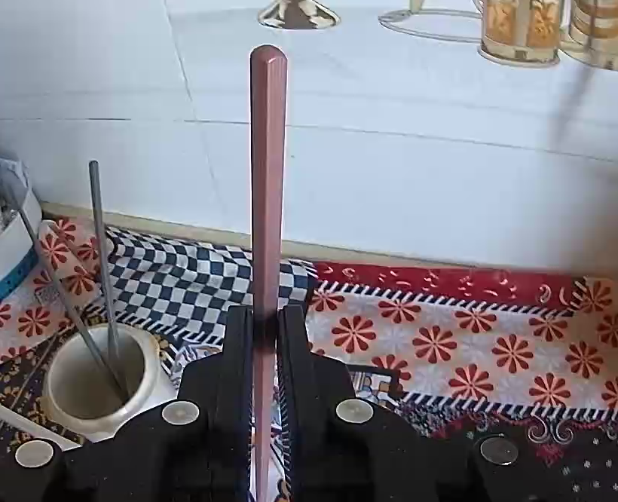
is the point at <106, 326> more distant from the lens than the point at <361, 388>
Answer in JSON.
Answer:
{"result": false}
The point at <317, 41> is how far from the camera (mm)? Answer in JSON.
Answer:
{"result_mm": 286}
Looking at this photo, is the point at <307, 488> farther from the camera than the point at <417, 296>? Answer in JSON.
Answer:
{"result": false}
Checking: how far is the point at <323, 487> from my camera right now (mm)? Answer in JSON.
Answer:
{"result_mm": 72}
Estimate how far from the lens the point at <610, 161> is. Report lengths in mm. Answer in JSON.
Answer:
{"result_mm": 283}
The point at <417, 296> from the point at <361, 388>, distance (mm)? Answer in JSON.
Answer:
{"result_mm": 104}
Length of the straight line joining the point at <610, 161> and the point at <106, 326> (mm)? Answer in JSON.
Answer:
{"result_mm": 394}
